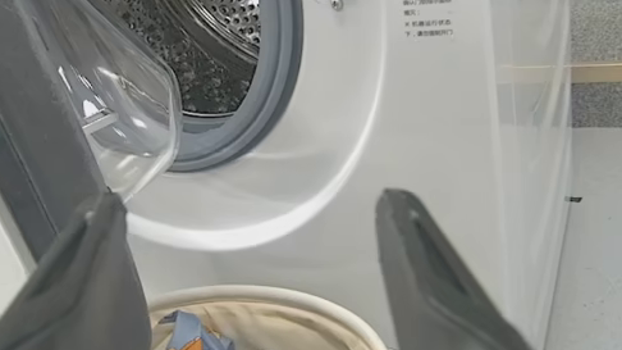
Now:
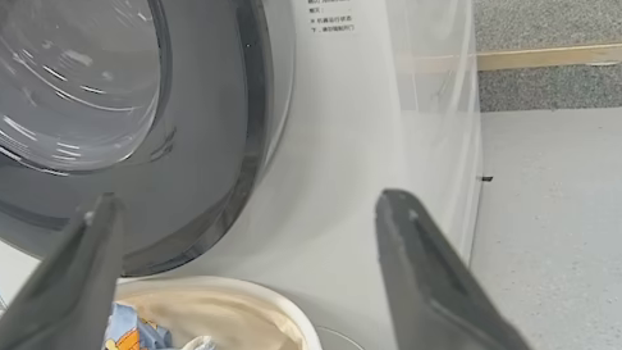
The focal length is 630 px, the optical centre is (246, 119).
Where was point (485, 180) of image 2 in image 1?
[574, 200]
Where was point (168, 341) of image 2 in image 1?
out of view
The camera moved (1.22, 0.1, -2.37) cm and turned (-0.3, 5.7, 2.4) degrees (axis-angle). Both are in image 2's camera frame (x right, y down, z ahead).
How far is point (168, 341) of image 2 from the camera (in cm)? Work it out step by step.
In image 1: out of view, so can't triangulate
Depth by eye ≈ 58.0 cm
